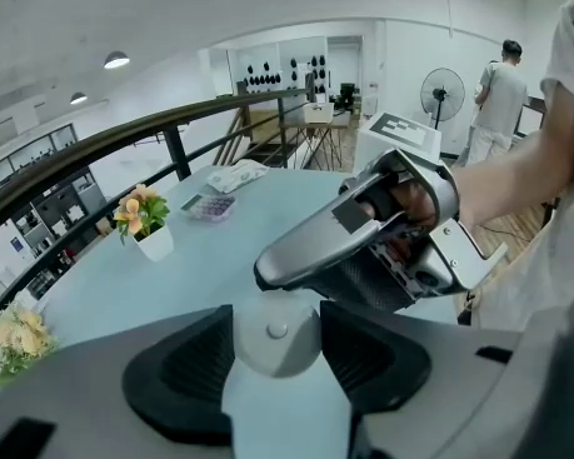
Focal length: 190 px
far object the spot at pixel (166, 55) vs the tape measure @ (273, 338): The spot at pixel (166, 55).
the spot at pixel (392, 106) observed depth: 2.36m.
depth reading for the spot at pixel (220, 155): 2.89m.
depth to the spot at pixel (143, 143): 3.91m.
the spot at pixel (340, 90) depth: 4.08m.
